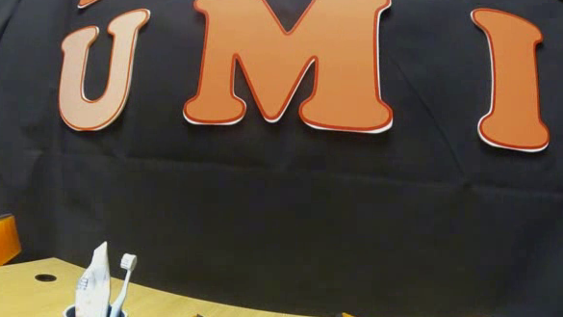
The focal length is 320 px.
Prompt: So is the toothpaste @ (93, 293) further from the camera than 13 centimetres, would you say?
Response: yes

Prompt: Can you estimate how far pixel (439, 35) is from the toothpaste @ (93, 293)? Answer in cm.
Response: 64.2 centimetres

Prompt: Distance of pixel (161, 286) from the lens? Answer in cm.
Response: 57.9 centimetres

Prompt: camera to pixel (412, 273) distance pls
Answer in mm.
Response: 473 millimetres

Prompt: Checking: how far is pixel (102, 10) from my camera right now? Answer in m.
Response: 0.568 metres

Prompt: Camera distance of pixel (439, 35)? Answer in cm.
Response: 43.7 centimetres

